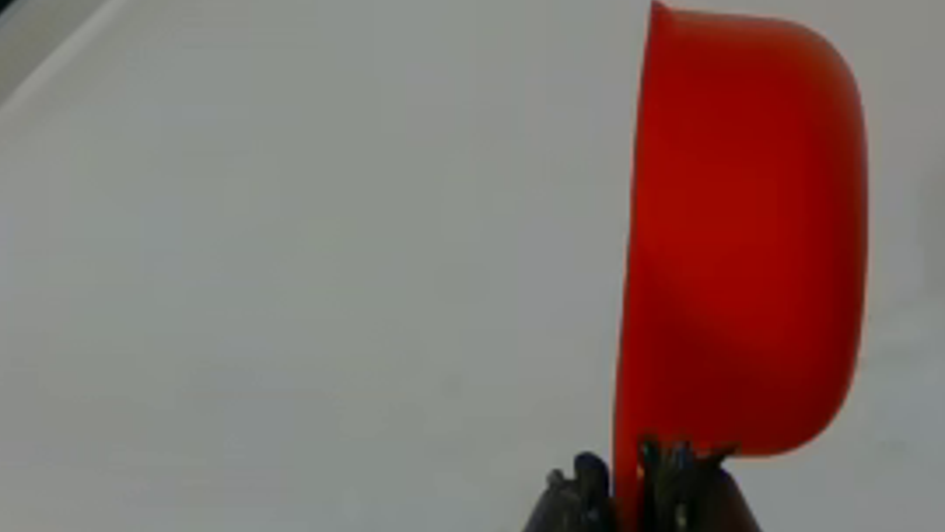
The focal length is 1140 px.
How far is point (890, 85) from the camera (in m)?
0.293
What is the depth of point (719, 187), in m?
0.107
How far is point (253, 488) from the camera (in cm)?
40.5
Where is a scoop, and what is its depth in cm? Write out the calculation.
Location: (743, 285)
Edge pixels: (628, 273), (862, 291)
Span in pixels = √((862 − 628)² + (291 − 273)²) = 235 px
Actual span ≈ 2.3 cm
Distance = focal length × actual span / span in pixels = 1140 × 2.3 / 235 = 11.2 cm
